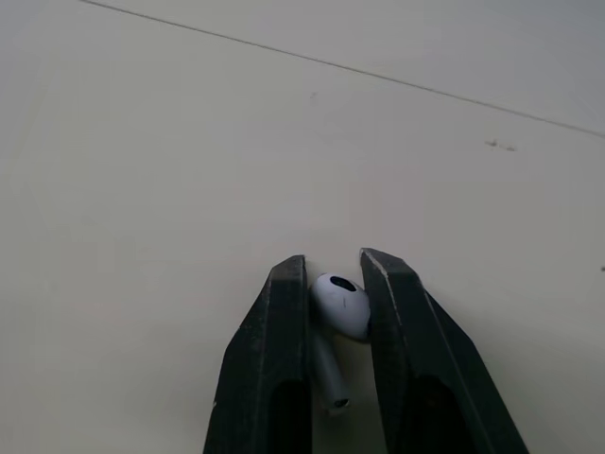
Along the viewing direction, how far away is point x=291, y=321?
6.7 cm
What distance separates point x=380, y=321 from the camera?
7.6 cm
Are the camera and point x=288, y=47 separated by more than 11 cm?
yes
